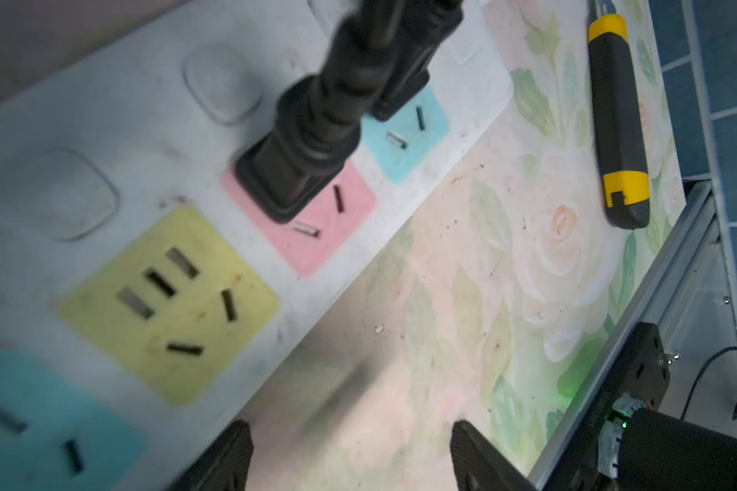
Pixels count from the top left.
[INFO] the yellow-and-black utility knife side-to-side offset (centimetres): right by 18
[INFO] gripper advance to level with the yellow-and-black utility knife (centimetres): 15
